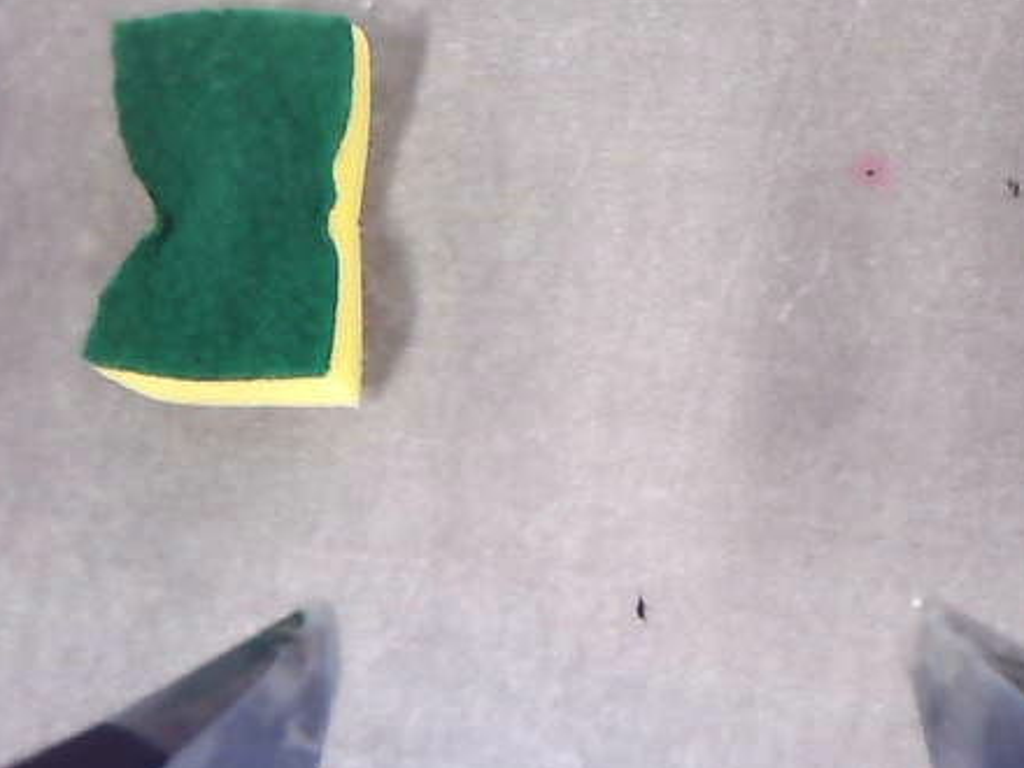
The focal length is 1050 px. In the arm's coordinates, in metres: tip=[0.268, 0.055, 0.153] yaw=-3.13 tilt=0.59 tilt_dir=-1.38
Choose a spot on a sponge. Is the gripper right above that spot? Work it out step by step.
Sponge: at (245, 103)
Going straight down, the gripper lands at: (688, 639)
Gap right in the picture ≈ -0.116 m
Gap up in the picture ≈ 0.139 m
Picture right, in the arm's axes = (cos(yaw), sin(yaw)) = (cos(-3.13), sin(-3.13)) = (-1.000, -0.012)
Picture up, in the arm's axes = (-sin(yaw), cos(yaw)) = (0.012, -1.000)
Move = gap right · picture right + gap up · picture up = -0.116 · (-1.000, -0.012) + 0.139 · (0.012, -1.000) = (0.118, -0.138) m
Target = tip + move = (0.268, 0.055) + (0.118, -0.138) = (0.386, -0.083) m
Distance to move = √(0.118² + (-0.138)²) = 0.182 m
Lined up (within 0.02 m)? 0.182 ≥ 0.02, so no
